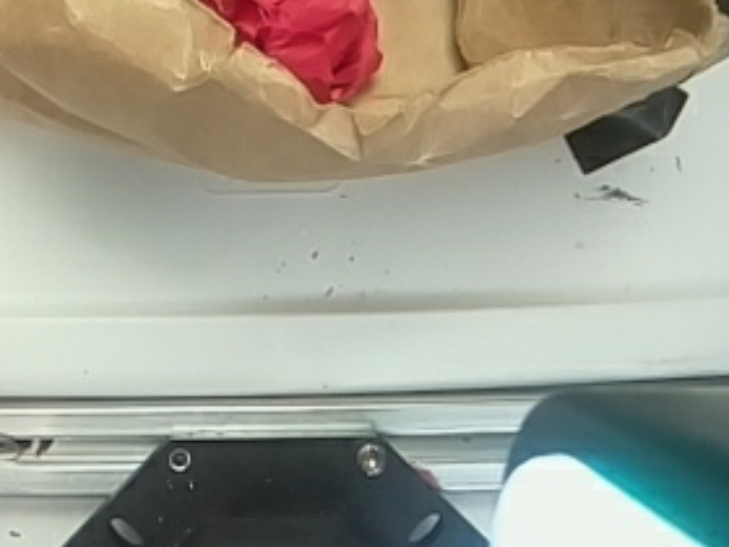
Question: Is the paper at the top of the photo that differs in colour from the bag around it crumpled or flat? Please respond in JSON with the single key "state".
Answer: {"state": "crumpled"}

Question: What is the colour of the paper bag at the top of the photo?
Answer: Light brown

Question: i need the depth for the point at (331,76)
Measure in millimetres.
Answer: 255

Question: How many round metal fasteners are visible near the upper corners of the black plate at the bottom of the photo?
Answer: Two fasteners

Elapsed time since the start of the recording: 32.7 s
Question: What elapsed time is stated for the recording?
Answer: The stated elapsed time is 32.7 s.

